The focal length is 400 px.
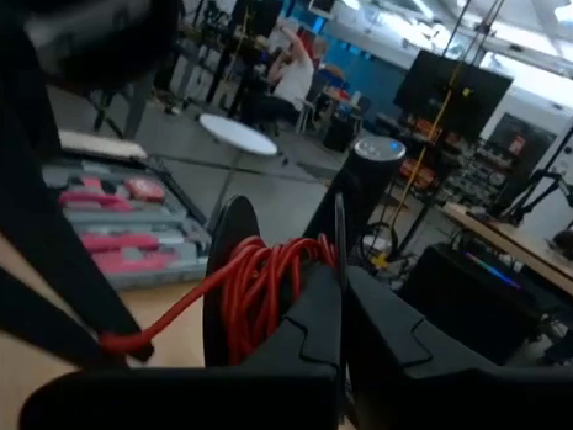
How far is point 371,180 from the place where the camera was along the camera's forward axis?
978 mm

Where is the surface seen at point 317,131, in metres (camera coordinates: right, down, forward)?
(0.418, -1.125, 5.365)

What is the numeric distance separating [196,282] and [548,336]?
274.4 cm

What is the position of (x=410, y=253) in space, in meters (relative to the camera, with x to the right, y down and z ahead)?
(0.927, 0.284, 2.937)

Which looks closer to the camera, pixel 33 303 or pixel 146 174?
pixel 33 303

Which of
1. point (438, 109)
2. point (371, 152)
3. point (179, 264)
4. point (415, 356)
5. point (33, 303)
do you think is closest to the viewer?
point (415, 356)

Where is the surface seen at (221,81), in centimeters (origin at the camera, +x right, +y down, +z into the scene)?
(-67.3, -137.9, 416.9)

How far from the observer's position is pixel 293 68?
12.214 ft

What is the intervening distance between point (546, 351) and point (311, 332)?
3064 mm

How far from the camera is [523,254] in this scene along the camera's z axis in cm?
199.6

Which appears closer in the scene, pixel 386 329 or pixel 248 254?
pixel 386 329

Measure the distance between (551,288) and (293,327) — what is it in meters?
2.50

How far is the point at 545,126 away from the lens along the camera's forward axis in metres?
4.53

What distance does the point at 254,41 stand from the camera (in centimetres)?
375.3

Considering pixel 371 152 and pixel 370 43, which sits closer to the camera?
pixel 371 152

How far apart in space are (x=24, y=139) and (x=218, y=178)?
10.145 ft

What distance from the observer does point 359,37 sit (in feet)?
16.55

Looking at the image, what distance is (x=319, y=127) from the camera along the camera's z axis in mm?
5352

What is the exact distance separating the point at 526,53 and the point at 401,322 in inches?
220.34

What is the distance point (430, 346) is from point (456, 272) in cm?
206.3

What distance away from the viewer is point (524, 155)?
4.63 meters

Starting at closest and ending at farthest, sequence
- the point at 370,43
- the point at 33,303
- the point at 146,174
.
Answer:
the point at 33,303, the point at 146,174, the point at 370,43

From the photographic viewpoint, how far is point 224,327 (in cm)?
10.9
